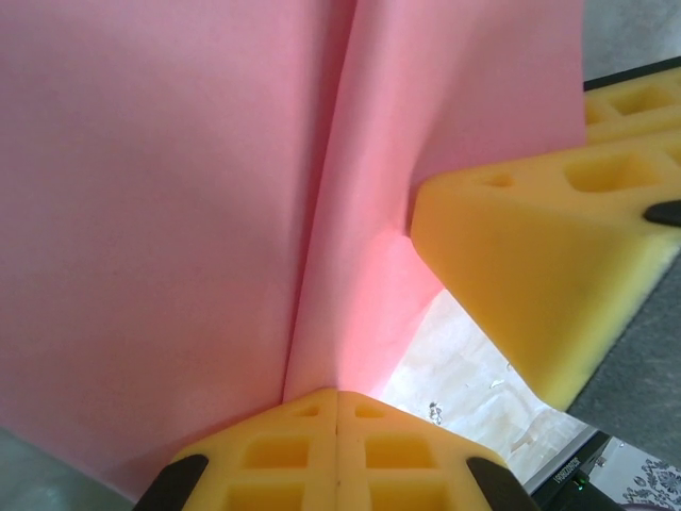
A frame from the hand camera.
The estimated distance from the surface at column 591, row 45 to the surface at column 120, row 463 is 13.0cm.
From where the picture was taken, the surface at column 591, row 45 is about 9.7cm away.
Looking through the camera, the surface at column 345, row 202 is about 6.9cm away.
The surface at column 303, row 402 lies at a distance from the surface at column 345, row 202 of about 4.2cm.
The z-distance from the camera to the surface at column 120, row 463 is 6.6cm.
